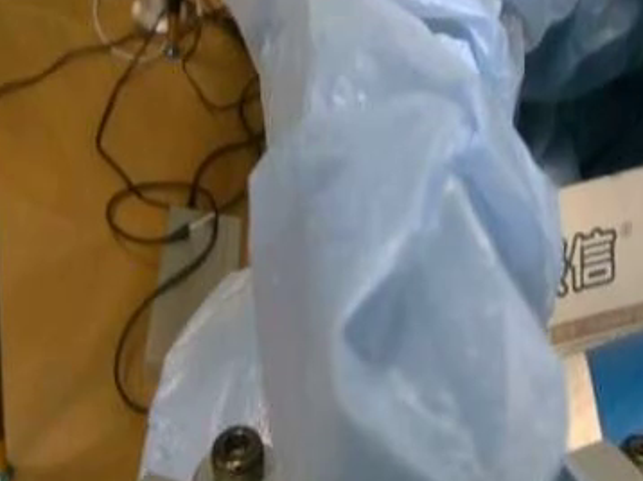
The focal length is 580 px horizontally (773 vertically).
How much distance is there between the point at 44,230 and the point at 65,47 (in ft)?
1.215

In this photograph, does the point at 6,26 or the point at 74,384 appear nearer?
the point at 74,384

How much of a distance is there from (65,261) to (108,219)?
0.320 feet

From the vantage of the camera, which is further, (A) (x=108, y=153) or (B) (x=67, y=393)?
(A) (x=108, y=153)

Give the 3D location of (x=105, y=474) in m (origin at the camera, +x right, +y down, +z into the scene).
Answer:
(-0.331, 0.270, 0.908)

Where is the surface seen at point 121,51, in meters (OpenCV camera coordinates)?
(-0.435, -0.309, 1.326)

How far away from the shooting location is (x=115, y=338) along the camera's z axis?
101.5cm

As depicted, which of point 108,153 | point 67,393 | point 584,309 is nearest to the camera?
point 584,309

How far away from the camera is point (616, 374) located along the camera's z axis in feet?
0.341

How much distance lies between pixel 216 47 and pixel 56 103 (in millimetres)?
357

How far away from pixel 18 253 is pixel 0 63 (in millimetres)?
369

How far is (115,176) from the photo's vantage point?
3.835 feet

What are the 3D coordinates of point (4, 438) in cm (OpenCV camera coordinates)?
(-43.8, 20.7, 82.7)

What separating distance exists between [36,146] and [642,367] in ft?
4.052

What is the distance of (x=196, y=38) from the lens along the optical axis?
1.392 meters

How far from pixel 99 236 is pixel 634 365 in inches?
43.31

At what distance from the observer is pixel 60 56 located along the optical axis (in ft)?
4.229

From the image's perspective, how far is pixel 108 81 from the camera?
4.197 feet

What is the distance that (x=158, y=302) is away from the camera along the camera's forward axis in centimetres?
103.1

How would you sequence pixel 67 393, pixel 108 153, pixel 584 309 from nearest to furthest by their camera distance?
1. pixel 584 309
2. pixel 67 393
3. pixel 108 153

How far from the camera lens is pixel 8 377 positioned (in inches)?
37.49

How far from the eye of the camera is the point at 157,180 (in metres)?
1.184
